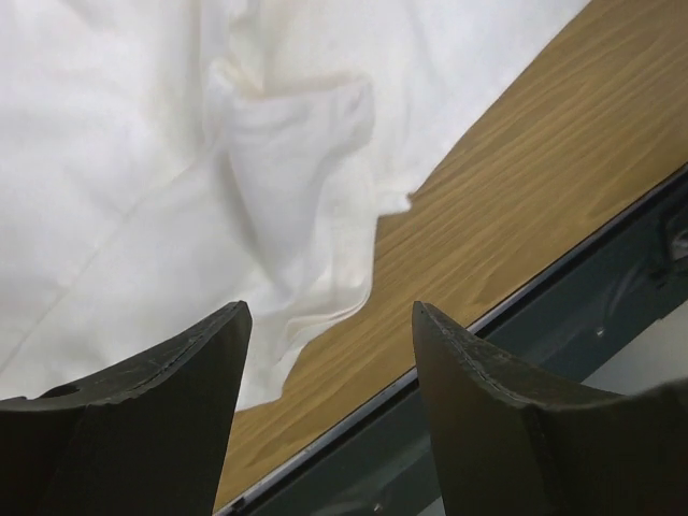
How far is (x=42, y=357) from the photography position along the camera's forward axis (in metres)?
0.193

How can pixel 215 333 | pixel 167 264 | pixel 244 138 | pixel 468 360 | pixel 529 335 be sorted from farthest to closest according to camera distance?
1. pixel 529 335
2. pixel 167 264
3. pixel 244 138
4. pixel 215 333
5. pixel 468 360

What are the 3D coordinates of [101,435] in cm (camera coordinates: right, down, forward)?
(-3.6, 2.5, 6.1)

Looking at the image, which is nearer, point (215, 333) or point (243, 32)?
point (215, 333)

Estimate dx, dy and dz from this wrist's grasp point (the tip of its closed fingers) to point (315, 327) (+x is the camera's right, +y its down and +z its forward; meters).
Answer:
(-0.011, 0.018, 0.080)

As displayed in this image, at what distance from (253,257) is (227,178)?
0.130ft

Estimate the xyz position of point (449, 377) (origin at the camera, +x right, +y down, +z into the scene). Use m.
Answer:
(0.025, 0.027, 0.101)

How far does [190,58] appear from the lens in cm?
17.6

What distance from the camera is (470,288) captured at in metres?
0.289

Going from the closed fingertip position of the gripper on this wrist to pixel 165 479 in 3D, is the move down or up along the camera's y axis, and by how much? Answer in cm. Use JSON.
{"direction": "down", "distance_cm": 2.7}

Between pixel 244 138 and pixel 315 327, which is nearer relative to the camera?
pixel 244 138

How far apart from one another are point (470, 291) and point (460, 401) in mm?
209

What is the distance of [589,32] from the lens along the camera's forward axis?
249mm

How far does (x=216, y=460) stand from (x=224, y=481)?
0.596 ft

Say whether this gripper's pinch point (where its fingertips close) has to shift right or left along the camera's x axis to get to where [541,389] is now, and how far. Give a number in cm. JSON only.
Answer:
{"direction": "right", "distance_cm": 3.9}

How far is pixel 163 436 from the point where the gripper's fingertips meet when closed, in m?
0.076

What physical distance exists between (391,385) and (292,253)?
0.142 m

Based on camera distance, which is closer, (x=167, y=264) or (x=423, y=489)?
(x=167, y=264)

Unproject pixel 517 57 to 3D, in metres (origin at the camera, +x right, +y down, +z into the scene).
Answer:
(0.095, -0.115, 0.232)

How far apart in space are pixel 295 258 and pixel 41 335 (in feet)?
0.400

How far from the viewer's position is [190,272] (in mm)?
196

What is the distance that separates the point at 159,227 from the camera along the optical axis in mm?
190

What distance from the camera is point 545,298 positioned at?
0.324 m

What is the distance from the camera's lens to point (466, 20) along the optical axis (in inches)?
8.41

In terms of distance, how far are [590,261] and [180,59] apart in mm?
314

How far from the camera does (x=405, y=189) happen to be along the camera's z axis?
21.7 cm

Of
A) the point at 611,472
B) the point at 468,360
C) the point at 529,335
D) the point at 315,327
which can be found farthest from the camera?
the point at 529,335
